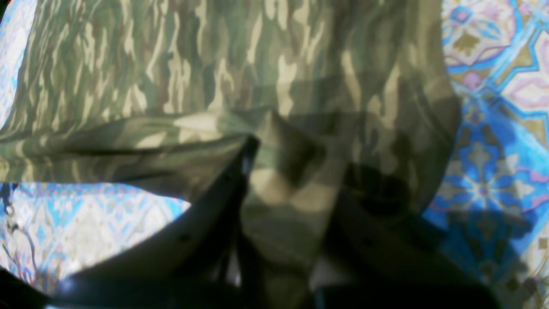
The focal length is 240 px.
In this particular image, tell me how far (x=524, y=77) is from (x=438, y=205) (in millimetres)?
107

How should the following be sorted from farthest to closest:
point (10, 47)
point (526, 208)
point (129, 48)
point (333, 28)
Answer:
point (10, 47) → point (129, 48) → point (333, 28) → point (526, 208)

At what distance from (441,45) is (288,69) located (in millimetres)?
125

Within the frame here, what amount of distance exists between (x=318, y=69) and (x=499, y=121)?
140 millimetres

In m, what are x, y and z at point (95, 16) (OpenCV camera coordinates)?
(-0.273, -0.211, 0.354)

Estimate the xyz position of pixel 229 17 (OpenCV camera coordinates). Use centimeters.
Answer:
(-5.0, -15.1, 25.9)

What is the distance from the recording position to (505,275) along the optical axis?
15.5cm

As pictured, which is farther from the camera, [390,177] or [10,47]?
[10,47]

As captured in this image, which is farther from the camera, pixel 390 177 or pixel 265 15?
pixel 265 15

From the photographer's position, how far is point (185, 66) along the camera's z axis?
27.5 cm

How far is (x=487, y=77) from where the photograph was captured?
0.556 feet

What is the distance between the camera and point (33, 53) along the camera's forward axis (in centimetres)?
42.0

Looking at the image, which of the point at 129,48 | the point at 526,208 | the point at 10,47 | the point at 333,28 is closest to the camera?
the point at 526,208

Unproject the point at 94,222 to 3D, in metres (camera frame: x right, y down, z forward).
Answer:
(-0.248, 0.094, 0.321)

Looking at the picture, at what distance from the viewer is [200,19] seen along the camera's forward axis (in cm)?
27.4

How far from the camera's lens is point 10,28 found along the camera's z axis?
471mm

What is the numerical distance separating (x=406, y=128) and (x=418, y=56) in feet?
0.196

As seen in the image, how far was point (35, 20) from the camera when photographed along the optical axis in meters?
0.429

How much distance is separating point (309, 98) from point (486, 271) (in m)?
0.182

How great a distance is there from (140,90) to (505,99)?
0.363m

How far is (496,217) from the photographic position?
160 mm

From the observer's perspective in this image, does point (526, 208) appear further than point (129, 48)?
No

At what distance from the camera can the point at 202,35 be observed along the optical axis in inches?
10.64
